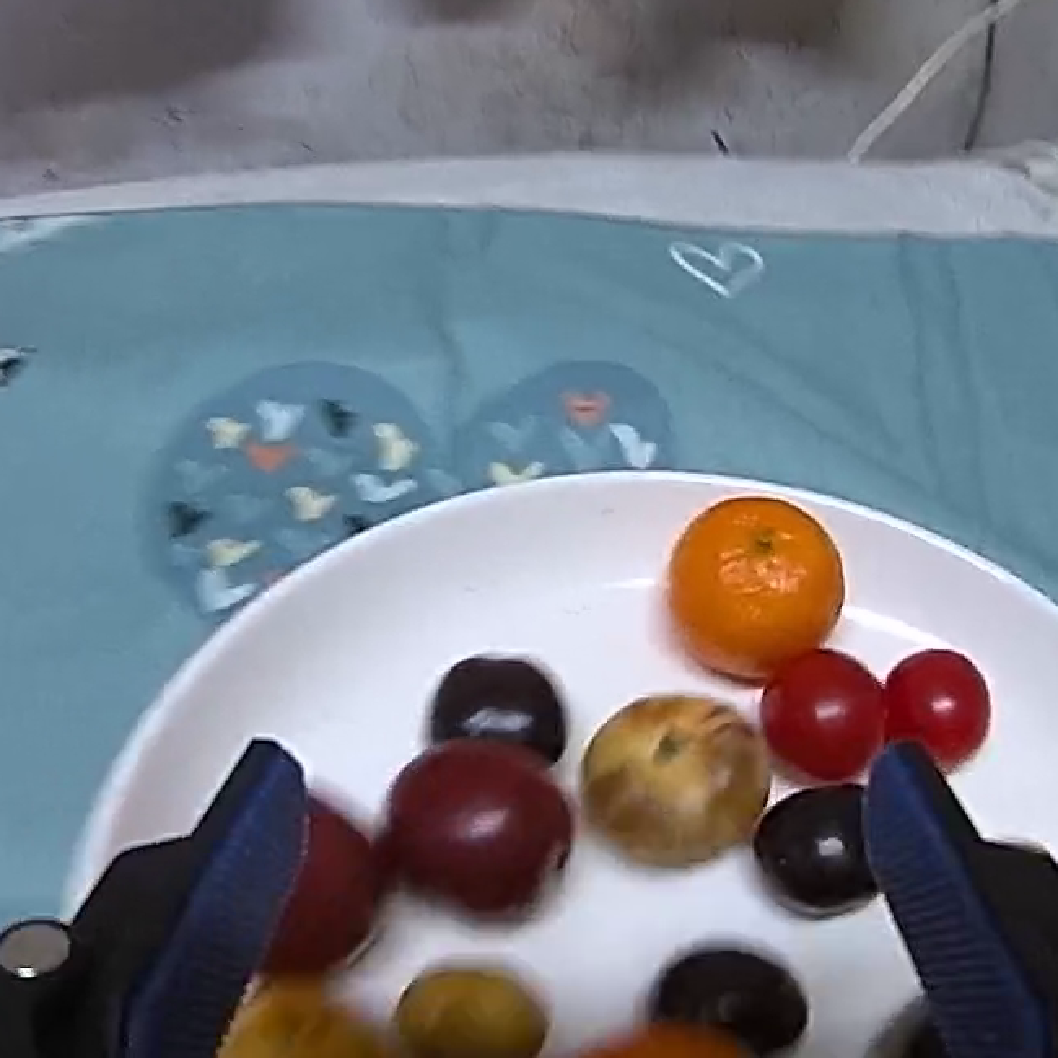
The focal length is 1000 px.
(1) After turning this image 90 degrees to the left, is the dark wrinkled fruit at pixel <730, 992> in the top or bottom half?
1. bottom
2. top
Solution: 2
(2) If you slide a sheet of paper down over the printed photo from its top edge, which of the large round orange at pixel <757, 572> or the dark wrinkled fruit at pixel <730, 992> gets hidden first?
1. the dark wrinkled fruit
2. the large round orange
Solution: 2
